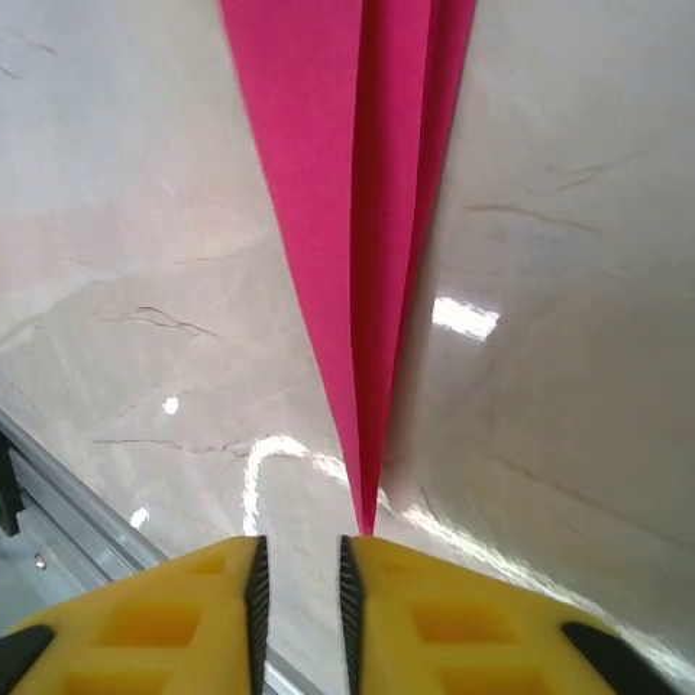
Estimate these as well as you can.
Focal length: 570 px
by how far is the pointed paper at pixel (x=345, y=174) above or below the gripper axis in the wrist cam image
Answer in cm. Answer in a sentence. In the wrist view, the vertical jog that puts the tool tip in line with the pointed paper at pixel (x=345, y=174) is 5.8 centimeters up.
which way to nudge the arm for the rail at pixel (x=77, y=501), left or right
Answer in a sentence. Aligning the TCP with the rail at pixel (x=77, y=501) requires a shift to the left.
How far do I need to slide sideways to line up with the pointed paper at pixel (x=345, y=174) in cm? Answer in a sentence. The side-to-side move that centers the gripper on the pointed paper at pixel (x=345, y=174) is 0.6 centimeters to the right.
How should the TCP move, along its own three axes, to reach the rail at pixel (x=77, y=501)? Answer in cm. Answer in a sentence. Using the gripper's own axes, the move from the fingertips to the rail at pixel (x=77, y=501) is 9.5 centimeters to the left, 9.4 centimeters down and 12.2 centimeters forward.
